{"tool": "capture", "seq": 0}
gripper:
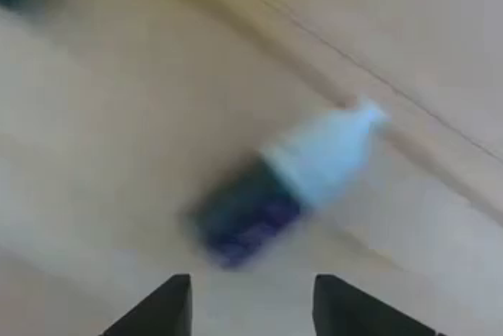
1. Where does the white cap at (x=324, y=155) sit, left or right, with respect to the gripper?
Right.
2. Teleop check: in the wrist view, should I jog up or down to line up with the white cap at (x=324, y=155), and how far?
Up 2.8 centimeters.
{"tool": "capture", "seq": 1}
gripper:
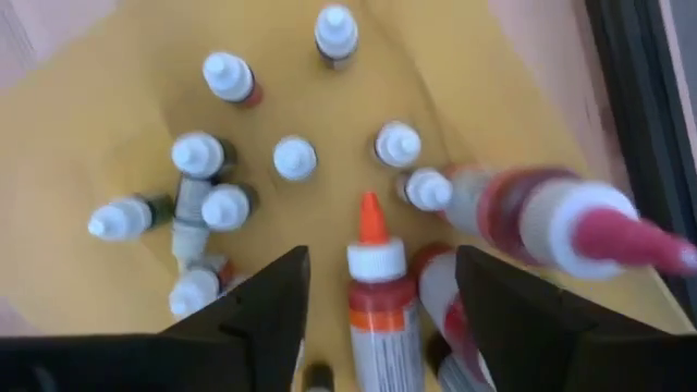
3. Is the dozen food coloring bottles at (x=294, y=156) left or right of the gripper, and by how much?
Left 3.2 centimeters.
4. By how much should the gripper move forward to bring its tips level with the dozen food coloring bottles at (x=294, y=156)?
3.8 centimeters.
